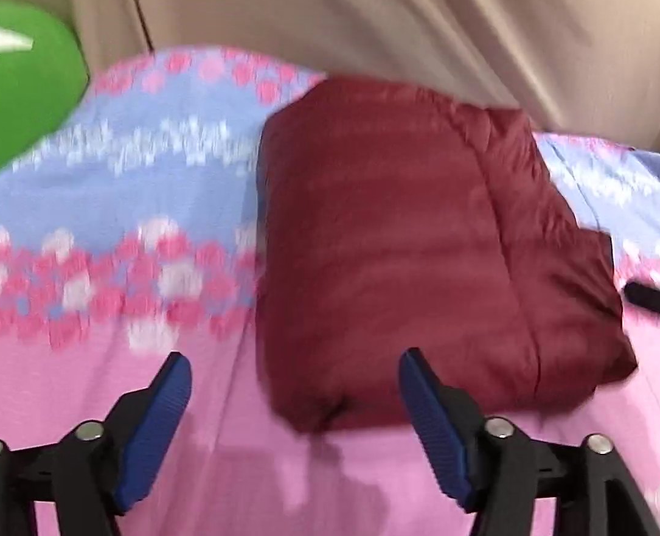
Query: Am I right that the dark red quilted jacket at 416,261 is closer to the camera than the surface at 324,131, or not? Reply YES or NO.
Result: YES.
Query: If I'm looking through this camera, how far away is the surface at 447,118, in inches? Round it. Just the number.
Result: 11
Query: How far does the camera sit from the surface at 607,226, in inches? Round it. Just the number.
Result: 16
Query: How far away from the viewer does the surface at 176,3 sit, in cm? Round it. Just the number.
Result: 36
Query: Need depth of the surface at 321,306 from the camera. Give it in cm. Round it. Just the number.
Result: 20
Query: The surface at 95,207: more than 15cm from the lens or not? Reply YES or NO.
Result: YES.
